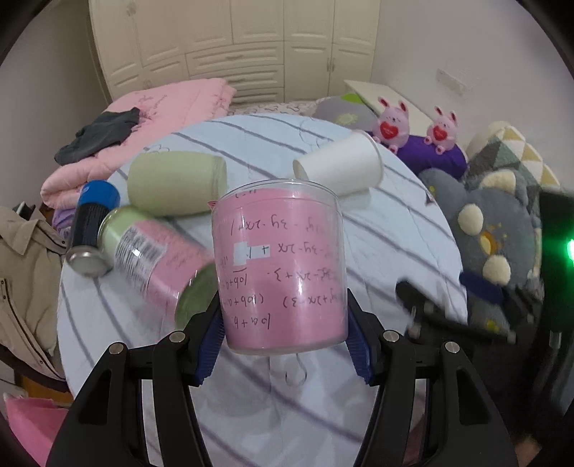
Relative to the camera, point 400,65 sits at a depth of 1.092 meters.
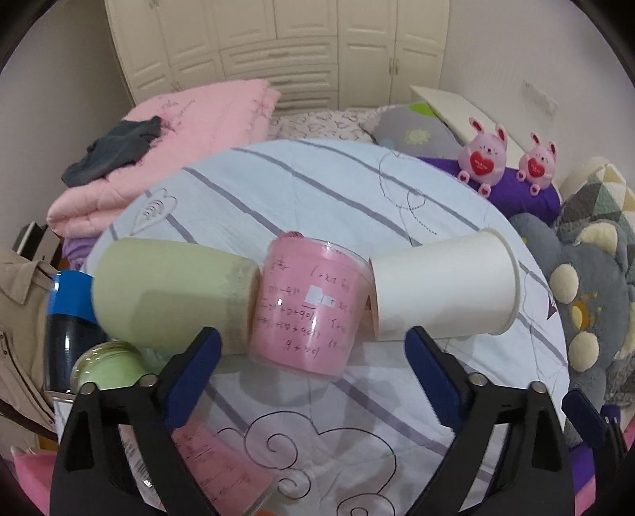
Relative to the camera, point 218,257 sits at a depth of 0.133 meters.
